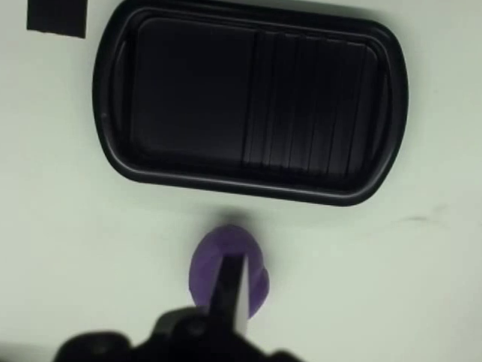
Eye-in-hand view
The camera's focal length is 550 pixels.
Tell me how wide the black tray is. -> 15.5 centimeters.
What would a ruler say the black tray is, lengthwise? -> 26.5 centimeters.
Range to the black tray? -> 47.9 centimeters.
